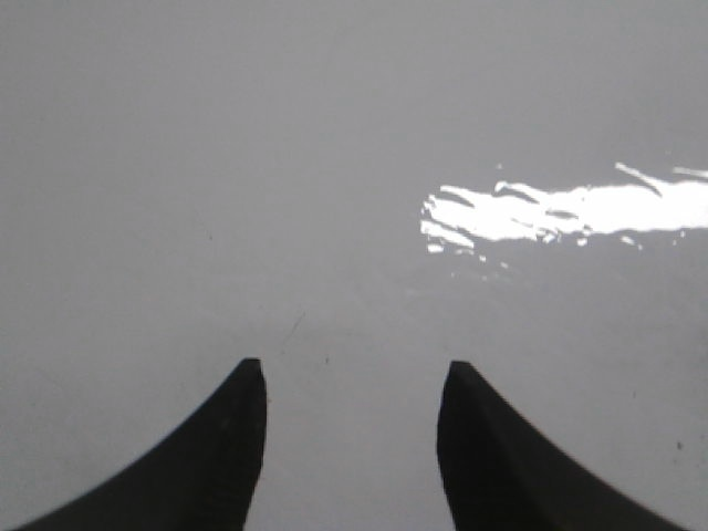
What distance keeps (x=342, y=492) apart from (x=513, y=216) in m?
0.140

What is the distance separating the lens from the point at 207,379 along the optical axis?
0.237 meters

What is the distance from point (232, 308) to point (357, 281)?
0.190 feet

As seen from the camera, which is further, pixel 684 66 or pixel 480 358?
pixel 684 66

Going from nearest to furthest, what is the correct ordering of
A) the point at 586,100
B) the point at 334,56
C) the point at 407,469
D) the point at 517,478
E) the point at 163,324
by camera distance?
the point at 517,478
the point at 407,469
the point at 163,324
the point at 586,100
the point at 334,56

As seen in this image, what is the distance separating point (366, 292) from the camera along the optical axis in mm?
244

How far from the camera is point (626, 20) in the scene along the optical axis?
28.5 centimetres

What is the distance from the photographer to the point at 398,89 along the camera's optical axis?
0.281 meters

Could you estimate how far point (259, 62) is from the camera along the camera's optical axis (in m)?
0.294

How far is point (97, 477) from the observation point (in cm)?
22.6

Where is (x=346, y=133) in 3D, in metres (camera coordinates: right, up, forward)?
(-0.004, 0.055, 0.274)

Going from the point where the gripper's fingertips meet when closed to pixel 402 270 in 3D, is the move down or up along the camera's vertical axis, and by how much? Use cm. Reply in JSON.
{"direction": "up", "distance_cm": 2.1}

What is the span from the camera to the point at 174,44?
0.302 meters

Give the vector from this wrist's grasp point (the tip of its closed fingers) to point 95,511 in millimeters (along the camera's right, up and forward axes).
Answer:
(-29, 3, -54)

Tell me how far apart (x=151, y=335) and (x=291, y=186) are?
9.4 cm

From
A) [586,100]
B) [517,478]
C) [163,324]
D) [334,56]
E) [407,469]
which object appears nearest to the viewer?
[517,478]

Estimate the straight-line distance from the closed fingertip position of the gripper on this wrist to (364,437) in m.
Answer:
0.116

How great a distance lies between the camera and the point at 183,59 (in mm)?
298

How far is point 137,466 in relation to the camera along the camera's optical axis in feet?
0.242

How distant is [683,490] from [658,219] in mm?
111

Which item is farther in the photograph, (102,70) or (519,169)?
(102,70)

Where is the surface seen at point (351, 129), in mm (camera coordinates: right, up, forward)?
(-2, 57, 274)

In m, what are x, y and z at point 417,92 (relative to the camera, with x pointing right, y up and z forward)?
(0.032, 0.077, 0.280)

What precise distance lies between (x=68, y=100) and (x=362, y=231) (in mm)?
176

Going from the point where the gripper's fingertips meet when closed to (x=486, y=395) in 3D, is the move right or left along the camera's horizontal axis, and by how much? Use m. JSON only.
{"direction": "right", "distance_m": 0.024}

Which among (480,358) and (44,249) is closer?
(480,358)

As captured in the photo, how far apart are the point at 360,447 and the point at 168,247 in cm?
12.7
